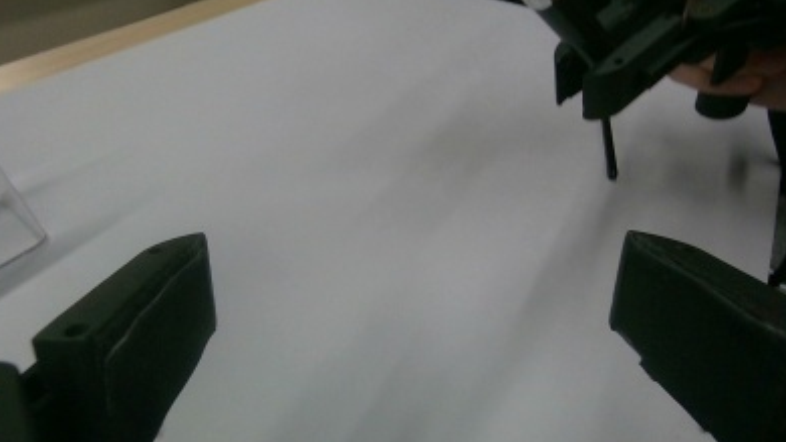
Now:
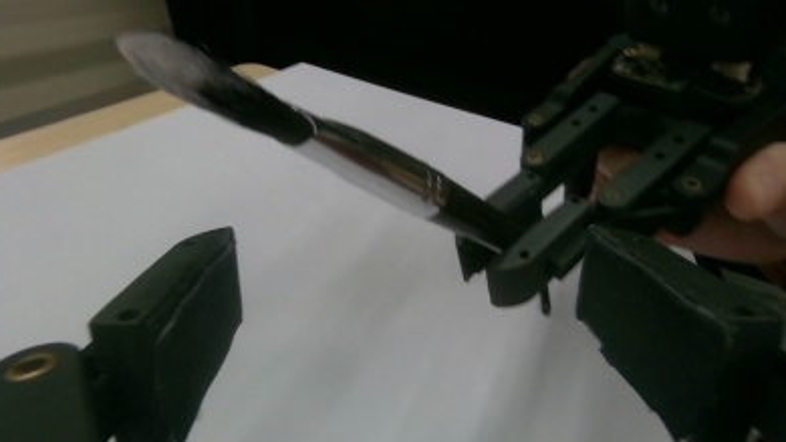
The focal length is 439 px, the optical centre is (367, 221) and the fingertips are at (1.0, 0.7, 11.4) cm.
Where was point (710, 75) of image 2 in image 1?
out of view
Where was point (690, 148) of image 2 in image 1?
out of view
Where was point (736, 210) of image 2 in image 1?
out of view
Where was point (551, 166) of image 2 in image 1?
out of view
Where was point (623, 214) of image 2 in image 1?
[713, 27]
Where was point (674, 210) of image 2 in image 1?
[764, 19]
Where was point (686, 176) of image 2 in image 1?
out of view
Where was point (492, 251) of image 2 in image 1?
[588, 66]
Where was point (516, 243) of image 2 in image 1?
[612, 54]
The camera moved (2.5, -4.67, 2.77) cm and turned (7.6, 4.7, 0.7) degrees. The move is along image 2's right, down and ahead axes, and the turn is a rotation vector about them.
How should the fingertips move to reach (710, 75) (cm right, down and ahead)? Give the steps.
Same point in image 1: out of view, so can't triangulate
Depth by eye ~ 15.3 cm
Right of the camera ~ 12.1 cm
Down from the camera ~ -5.2 cm
From the fingertips = (right, down, depth) - fingertips = (12.1, -5.2, 15.3) - (1.0, 0.7, 11.4) = (11.1, -5.9, 3.9) cm
Would closing now pinch that exact spot? no
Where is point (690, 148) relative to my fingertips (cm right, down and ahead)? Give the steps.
Same point in image 1: out of view, so can't triangulate
Depth by eye ~ 14.4 cm
Right of the camera = (x - centre x) * depth / focal length = (690 - 367) * 14.4 / 439 = 10.6 cm
Down from the camera = (y - centre y) * depth / focal length = (148 - 221) * 14.4 / 439 = -2.4 cm
From the fingertips = (right, down, depth) - fingertips = (10.6, -2.4, 14.4) - (1.0, 0.7, 11.4) = (9.6, -3.1, 3.0) cm
Would closing now pinch that exact spot? no
